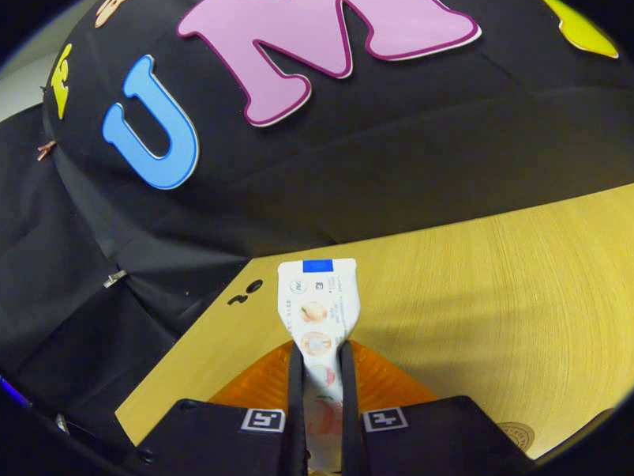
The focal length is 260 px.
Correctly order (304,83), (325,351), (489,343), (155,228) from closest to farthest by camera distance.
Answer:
(325,351) → (489,343) → (304,83) → (155,228)

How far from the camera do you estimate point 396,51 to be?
0.232 m

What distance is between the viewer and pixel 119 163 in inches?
19.96

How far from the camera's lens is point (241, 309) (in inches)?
22.20

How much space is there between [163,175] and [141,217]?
248 mm

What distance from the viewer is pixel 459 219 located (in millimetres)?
419

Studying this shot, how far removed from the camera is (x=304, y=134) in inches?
14.93

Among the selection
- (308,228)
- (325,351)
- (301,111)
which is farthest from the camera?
(308,228)

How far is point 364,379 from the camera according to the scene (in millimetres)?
97

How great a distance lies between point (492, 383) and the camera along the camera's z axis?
0.552 feet

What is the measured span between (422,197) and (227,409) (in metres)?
0.436

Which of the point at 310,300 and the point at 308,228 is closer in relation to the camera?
the point at 310,300

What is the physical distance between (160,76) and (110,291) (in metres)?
0.875

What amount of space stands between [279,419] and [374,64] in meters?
0.396

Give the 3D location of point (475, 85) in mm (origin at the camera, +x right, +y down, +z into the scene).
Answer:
(218, -232, 230)

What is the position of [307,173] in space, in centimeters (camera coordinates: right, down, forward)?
(-1.7, -13.3, 44.5)

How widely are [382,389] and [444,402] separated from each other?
0.030 meters

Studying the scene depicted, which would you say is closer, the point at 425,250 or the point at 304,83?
the point at 304,83

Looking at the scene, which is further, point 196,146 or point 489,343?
point 196,146

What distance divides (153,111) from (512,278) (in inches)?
27.87

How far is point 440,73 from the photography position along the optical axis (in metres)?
0.238

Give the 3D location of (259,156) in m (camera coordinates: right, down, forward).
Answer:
(-0.106, -0.171, 0.436)

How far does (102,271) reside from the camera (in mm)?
711
